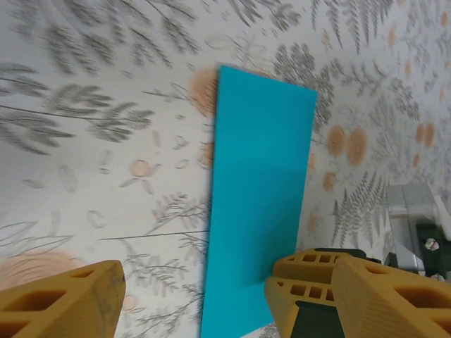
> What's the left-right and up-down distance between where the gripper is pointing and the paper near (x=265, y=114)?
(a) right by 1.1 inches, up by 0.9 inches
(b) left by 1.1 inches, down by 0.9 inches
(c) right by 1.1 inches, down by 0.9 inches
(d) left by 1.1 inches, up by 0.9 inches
a
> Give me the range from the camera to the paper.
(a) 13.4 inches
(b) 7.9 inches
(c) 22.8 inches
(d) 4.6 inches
b
